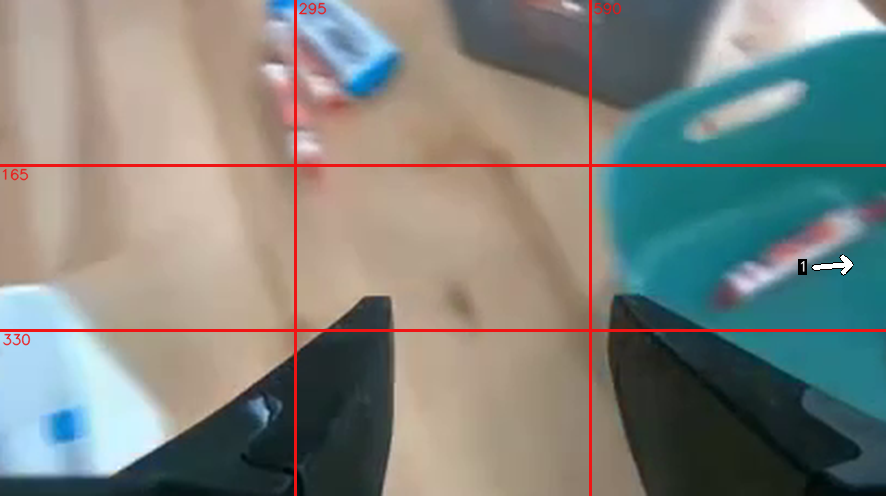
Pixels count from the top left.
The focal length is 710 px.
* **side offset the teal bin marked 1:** 15 centimetres right
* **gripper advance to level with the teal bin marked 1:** 16 centimetres
